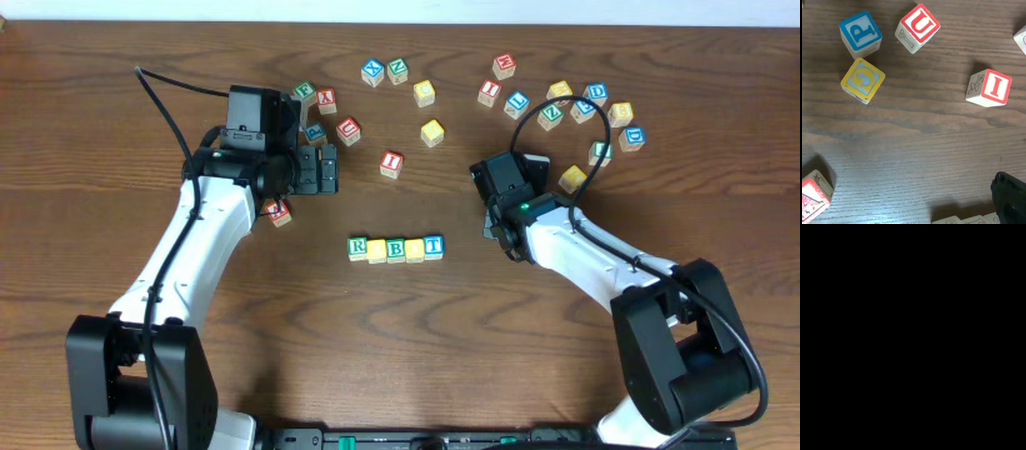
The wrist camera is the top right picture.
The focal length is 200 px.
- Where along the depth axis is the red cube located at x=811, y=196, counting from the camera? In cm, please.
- 16.0 centimetres from the camera.
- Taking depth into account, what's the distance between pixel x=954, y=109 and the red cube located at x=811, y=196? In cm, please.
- I'd say 16.6 centimetres.
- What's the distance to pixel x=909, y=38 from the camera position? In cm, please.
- Close to 20.1 centimetres.
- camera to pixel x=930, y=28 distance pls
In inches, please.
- Around 7.8 inches.
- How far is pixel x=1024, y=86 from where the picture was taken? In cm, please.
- Maybe 25.9 centimetres.
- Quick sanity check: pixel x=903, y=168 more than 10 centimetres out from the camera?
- Yes.
